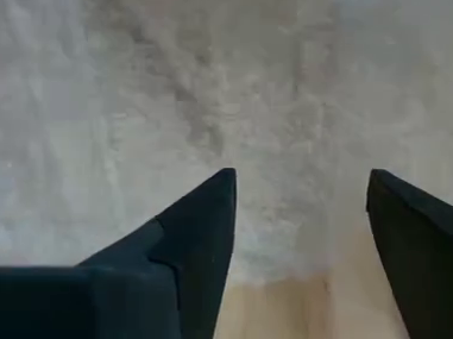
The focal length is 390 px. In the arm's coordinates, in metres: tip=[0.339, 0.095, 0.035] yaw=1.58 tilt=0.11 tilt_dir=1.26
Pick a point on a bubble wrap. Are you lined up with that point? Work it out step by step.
Bubble wrap: at (256, 43)
Going straight down, the gripper lands at: (292, 126)
Offset right in the picture ~ -0.014 m
Offset up in the picture ~ 0.033 m
Picture right, in the arm's axes = (cos(yaw), sin(yaw)) = (cos(1.58), sin(1.58)) = (-0.009, 1.000)
Picture up, in the arm's axes = (-sin(yaw), cos(yaw)) = (-1.000, -0.009)
Move = offset right * picture right + offset up * picture up = -0.014 * (-0.009, 1.000) + 0.033 * (-1.000, -0.009) = (-0.033, -0.014) m
New position = tip + move = (0.339, 0.095) + (-0.033, -0.014) = (0.306, 0.081) m
Length of the move = sqrt((-0.033)**2 + (-0.014)**2) = 0.036 m
Lined up (within 0.02 m)? 0.036 >= 0.02, so no
